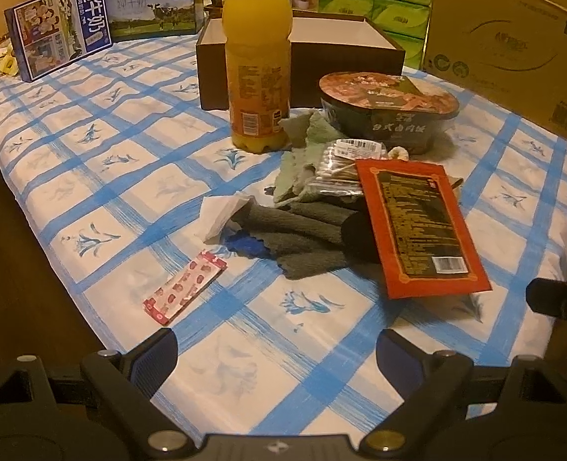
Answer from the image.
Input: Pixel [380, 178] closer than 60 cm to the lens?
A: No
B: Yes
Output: B
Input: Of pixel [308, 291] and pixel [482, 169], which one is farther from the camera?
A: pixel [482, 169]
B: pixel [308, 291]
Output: A
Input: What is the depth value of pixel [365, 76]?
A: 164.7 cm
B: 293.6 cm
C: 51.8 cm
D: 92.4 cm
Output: C
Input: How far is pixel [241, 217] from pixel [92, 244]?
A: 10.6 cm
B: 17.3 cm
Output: B
